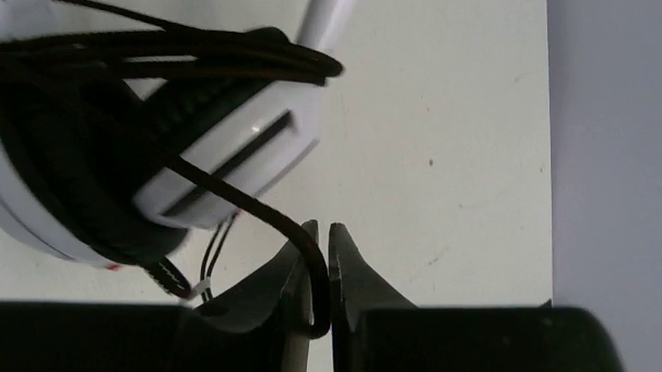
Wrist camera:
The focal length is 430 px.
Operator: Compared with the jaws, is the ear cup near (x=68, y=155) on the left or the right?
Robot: Left.
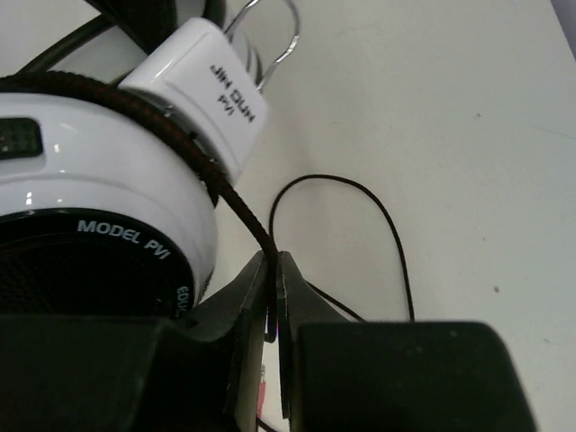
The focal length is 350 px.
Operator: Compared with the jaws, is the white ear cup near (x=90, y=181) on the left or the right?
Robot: Left.
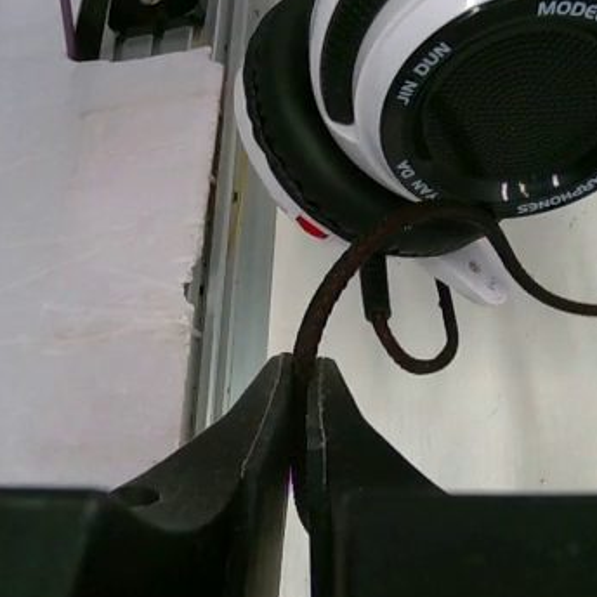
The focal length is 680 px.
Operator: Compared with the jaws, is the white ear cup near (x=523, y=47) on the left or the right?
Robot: Right.
